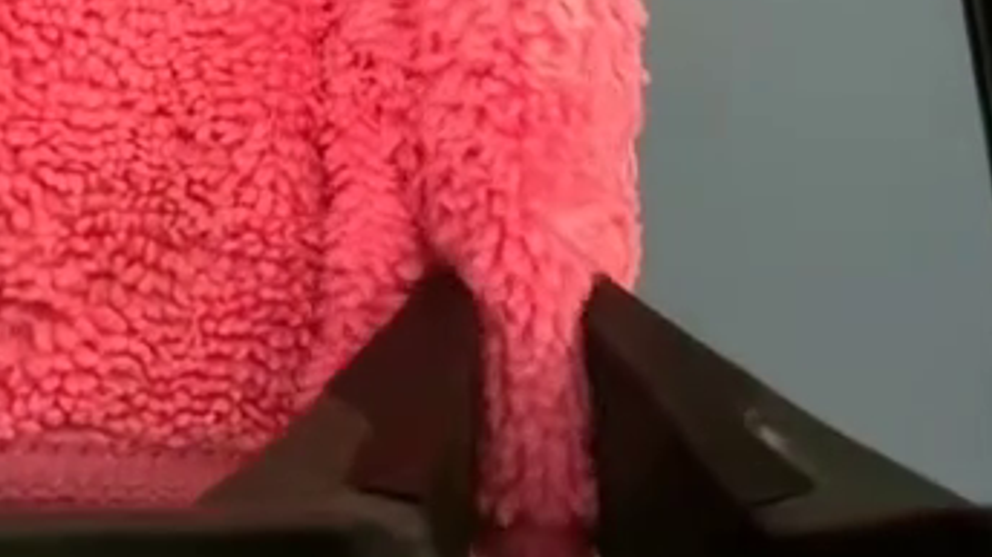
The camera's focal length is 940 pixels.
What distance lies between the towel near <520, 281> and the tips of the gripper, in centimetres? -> Distance is 1.5 cm.
